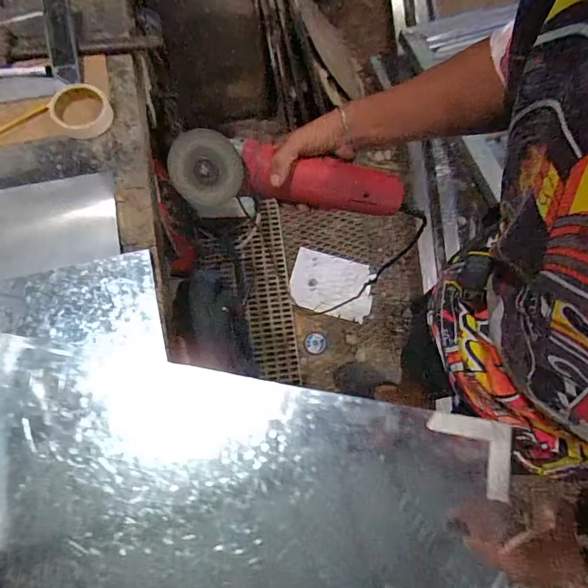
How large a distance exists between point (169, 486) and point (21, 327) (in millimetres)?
305

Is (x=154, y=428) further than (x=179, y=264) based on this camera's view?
No

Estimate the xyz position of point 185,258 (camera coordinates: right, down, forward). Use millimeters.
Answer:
(-353, -114, 1415)

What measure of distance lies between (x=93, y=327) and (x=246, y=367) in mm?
822

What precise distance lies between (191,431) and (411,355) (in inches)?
40.64

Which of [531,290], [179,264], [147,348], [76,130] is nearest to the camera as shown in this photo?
[531,290]

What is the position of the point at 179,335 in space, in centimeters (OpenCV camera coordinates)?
(-35.7, 12.9, 136.0)

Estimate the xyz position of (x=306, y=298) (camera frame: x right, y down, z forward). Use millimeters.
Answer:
(43, 16, 1501)

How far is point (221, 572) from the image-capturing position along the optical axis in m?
0.532

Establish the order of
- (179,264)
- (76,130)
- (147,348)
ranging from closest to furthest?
(147,348) < (76,130) < (179,264)

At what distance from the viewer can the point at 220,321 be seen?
1.421m

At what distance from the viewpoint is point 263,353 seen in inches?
56.75

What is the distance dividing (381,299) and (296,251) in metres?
0.336

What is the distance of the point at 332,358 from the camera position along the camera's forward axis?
1473mm

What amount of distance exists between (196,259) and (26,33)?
0.776 metres

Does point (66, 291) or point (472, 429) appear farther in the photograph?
point (66, 291)

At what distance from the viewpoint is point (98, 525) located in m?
0.541

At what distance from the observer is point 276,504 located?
22.07 inches

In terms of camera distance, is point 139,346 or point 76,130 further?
point 76,130

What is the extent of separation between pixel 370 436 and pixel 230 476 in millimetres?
190

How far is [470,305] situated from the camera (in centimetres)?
60.7

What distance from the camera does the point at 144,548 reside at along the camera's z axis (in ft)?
1.758

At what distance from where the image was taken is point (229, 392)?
0.591 m
